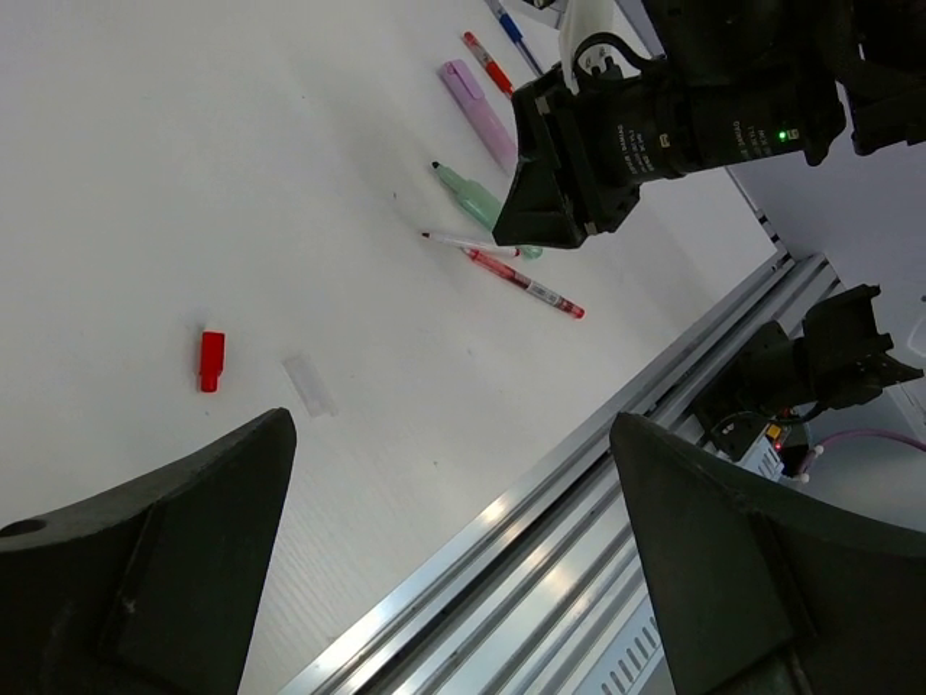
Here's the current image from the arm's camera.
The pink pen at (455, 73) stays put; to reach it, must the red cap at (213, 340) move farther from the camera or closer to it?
Farther
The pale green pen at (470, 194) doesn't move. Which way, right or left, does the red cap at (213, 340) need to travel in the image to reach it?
Right
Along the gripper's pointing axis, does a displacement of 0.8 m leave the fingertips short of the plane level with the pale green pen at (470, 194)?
No
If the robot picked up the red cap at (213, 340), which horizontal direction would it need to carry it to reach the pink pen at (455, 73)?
Right
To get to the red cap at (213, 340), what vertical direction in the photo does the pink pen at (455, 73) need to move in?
Down
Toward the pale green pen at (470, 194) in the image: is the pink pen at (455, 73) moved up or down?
Down
